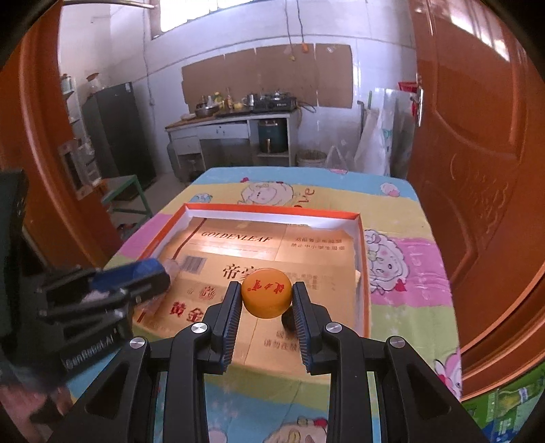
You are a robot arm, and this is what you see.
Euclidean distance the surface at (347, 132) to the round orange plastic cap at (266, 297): 203.4 centimetres
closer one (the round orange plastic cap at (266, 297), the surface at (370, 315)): the round orange plastic cap at (266, 297)
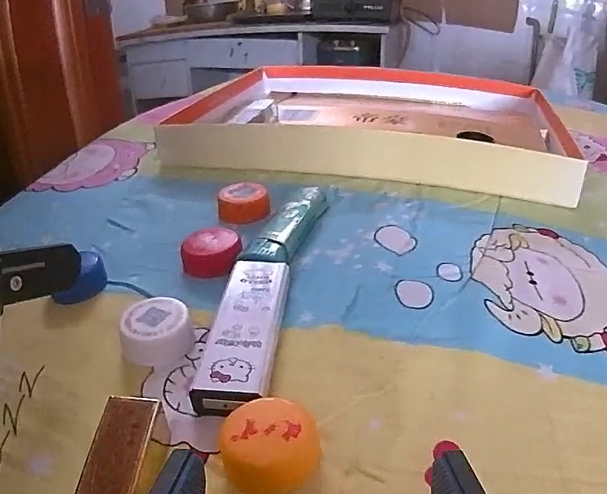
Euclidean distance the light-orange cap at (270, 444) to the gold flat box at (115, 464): 4.5 centimetres
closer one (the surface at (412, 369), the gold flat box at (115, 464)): the gold flat box at (115, 464)
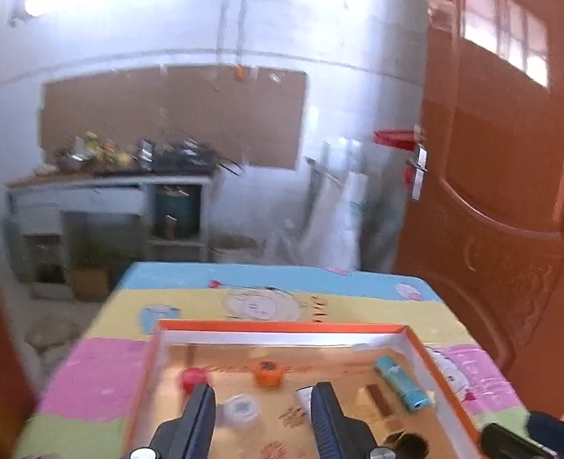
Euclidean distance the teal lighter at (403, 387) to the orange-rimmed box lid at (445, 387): 4.6 centimetres
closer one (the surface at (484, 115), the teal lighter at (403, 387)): the teal lighter at (403, 387)
